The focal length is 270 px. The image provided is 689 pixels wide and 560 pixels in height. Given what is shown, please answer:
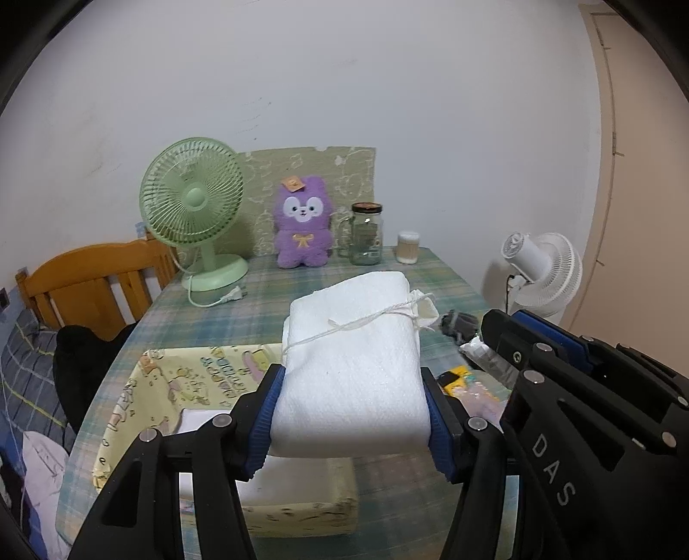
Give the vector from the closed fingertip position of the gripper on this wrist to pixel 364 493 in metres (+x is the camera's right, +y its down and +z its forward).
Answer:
(0.016, 0.143, 0.068)

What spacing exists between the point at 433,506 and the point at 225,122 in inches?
31.28

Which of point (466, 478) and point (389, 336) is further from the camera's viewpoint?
point (389, 336)

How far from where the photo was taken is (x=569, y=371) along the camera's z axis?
0.06m

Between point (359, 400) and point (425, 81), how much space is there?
0.78 metres

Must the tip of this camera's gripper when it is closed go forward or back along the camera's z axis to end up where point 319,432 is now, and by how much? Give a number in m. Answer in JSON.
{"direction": "back", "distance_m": 0.041}

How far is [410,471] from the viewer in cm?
21.7

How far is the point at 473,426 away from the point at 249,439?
7.1 cm

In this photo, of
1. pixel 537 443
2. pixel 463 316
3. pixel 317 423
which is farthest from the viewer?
pixel 463 316

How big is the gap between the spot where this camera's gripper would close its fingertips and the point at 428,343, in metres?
0.28

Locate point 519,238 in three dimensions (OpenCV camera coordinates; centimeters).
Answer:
(49.5, -18.1, 63.0)

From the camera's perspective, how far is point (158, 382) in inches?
8.43

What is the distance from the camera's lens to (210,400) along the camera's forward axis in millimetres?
246

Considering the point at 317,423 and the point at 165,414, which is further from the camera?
the point at 165,414

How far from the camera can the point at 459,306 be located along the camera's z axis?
1.558 feet

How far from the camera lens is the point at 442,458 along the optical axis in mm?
71

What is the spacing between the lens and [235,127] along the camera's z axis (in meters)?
0.50

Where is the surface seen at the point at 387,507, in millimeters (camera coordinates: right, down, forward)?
(36, 186, 185)

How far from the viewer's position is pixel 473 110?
55.7 cm

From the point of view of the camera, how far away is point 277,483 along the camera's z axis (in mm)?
195

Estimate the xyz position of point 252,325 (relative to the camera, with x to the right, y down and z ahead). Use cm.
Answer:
(-15.8, 3.9, 42.3)

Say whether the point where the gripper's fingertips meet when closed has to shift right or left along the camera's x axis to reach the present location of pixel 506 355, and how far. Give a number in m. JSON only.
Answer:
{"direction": "right", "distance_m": 0.071}

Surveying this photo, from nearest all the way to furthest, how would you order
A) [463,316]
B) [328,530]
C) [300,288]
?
[328,530] → [463,316] → [300,288]

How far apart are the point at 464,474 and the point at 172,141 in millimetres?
784

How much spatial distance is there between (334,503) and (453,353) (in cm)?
29.8

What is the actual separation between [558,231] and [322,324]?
116.9cm

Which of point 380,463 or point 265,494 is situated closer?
point 265,494
